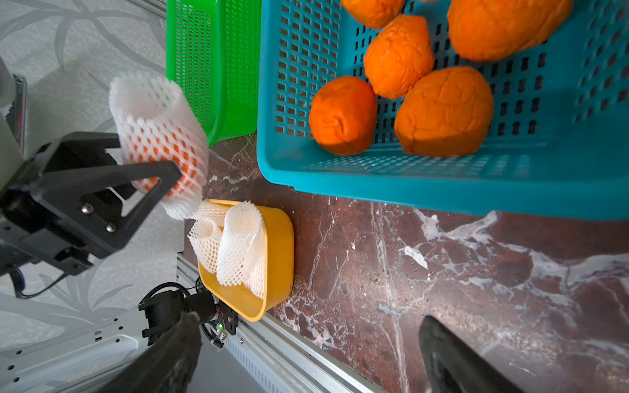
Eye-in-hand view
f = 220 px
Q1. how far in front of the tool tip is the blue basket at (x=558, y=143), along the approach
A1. The forward distance from the fingertips along the gripper's pointing direction to the blue basket at (x=558, y=143) is 9.2cm.

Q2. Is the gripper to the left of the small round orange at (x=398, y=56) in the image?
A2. Yep

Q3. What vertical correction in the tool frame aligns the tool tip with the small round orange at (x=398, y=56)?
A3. Aligning the fingers with the small round orange at (x=398, y=56), as seen in the wrist camera, takes a vertical move of 10.4cm up.

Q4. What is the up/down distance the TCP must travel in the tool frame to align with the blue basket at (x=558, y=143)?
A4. In the end effector frame, the vertical misalignment between the approach axis and the blue basket at (x=558, y=143) is 5.1cm up.

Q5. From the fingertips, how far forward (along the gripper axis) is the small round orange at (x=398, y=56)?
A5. Only counting the approach direction, the small round orange at (x=398, y=56) is forward of the fingertip plane by 14.8cm.

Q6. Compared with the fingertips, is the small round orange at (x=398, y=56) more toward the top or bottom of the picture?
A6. The small round orange at (x=398, y=56) is nearer the top of the picture than the fingertips.

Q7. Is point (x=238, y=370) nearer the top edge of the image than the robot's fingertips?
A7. Nope.

